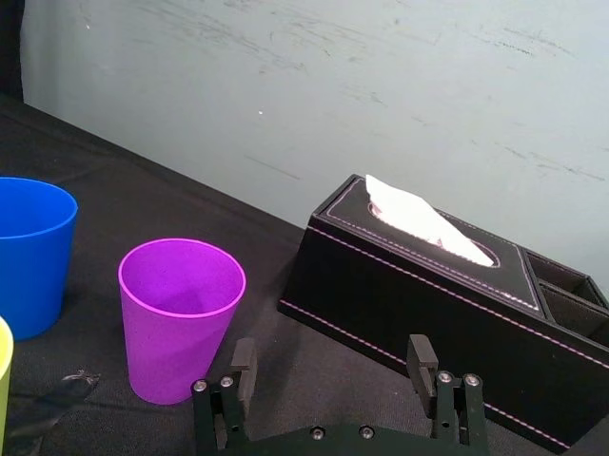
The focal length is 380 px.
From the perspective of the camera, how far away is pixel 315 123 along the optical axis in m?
0.66

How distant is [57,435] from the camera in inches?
7.35

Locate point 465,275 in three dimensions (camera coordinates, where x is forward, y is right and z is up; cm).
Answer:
(26.1, 11.0, -2.9)

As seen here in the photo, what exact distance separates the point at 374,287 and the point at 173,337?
0.15 m

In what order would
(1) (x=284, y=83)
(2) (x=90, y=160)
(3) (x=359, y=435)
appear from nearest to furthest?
(3) (x=359, y=435) → (2) (x=90, y=160) → (1) (x=284, y=83)

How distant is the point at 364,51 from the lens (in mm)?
585

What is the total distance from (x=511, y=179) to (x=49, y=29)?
937 millimetres

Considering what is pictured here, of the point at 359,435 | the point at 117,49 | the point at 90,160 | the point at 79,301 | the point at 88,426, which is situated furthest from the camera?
the point at 117,49

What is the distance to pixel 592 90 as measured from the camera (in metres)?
0.51

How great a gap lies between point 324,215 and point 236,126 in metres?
0.50

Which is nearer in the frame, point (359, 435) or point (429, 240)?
point (359, 435)

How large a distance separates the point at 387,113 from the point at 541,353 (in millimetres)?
455

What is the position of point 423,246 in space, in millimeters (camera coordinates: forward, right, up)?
(282, 87, -9)

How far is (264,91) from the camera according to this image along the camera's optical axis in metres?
0.67

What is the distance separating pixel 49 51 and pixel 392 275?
90.5 cm

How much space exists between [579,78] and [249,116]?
0.51m

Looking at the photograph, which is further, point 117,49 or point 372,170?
point 117,49

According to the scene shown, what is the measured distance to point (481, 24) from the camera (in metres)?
0.52

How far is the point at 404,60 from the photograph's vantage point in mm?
571

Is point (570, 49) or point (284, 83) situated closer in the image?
point (570, 49)

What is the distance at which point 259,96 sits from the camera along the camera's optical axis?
2.205ft

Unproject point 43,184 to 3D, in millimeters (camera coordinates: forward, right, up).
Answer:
(225, -160, 30)

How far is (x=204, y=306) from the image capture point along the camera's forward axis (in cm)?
23.8
